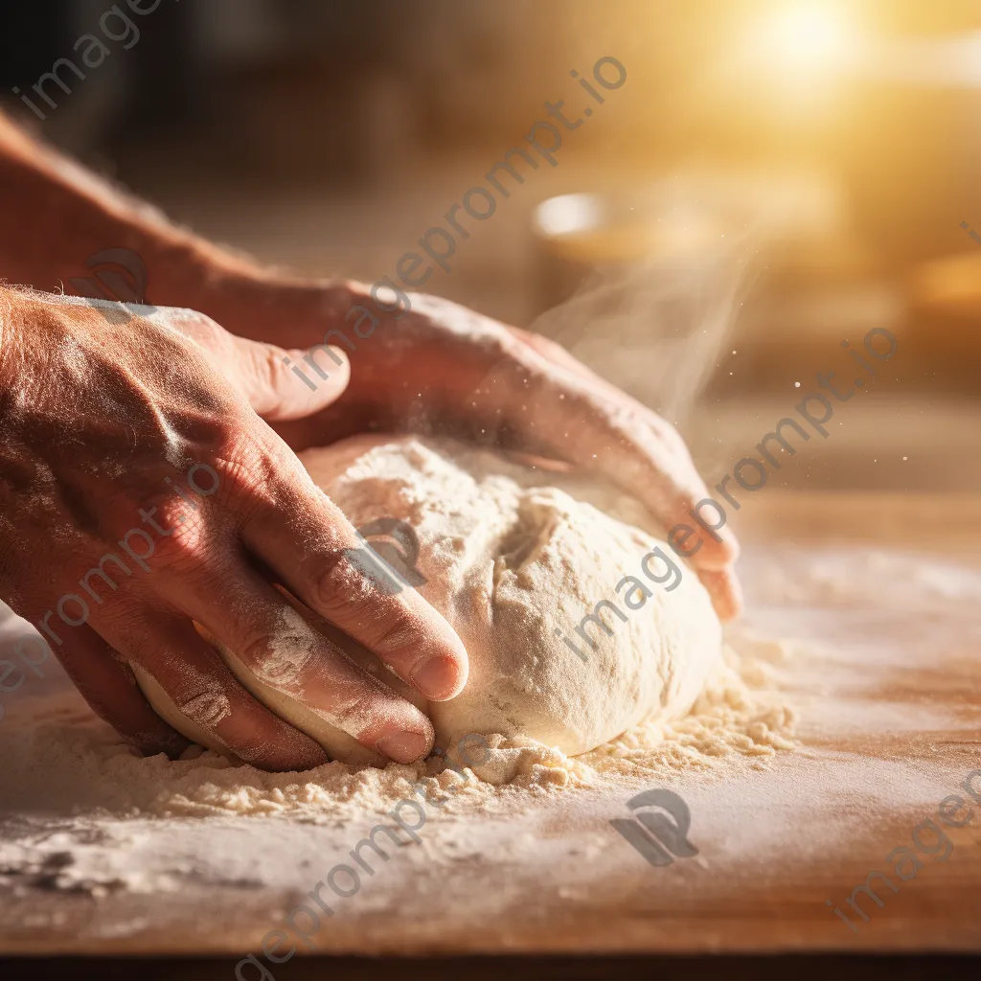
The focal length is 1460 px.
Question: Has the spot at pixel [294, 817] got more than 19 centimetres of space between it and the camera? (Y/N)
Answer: Y.

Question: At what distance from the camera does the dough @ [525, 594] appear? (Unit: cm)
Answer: About 46.0 centimetres.

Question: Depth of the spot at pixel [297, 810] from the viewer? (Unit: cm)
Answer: About 42.3 centimetres.

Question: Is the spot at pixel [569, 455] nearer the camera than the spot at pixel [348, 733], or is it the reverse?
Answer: The spot at pixel [348, 733].

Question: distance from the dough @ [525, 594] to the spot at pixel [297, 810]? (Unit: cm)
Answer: About 9.7 centimetres.

